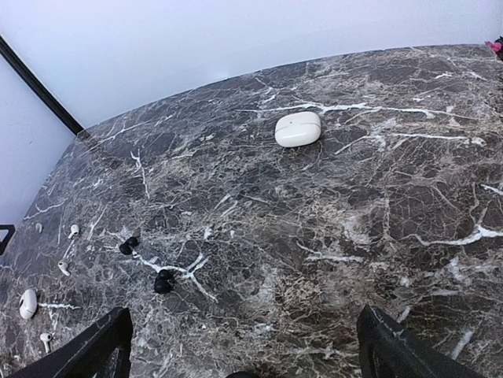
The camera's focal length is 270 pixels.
| tip-to-white charging case at pixel [299, 129] offset | right by 6.0 cm, then up by 2.4 cm, then forward by 22.4 cm |
| measured fingertip distance to the white earbud at pixel [45, 338] | 39.4 cm |
